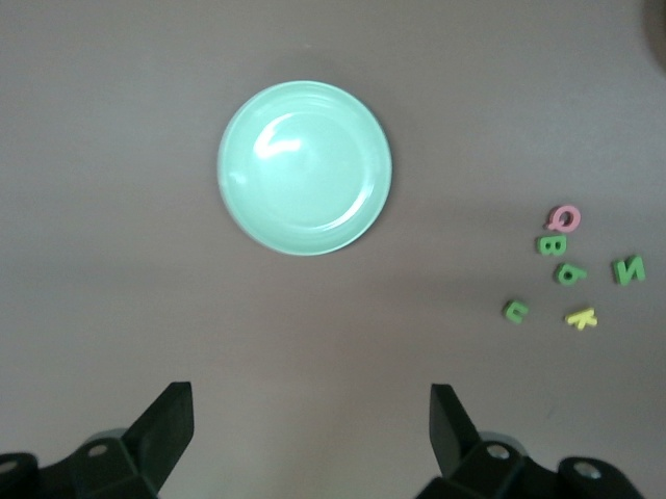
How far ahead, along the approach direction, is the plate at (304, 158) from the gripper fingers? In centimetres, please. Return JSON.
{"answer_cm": 33.8}

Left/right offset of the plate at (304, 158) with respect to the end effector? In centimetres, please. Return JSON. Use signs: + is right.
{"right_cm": -2.9}

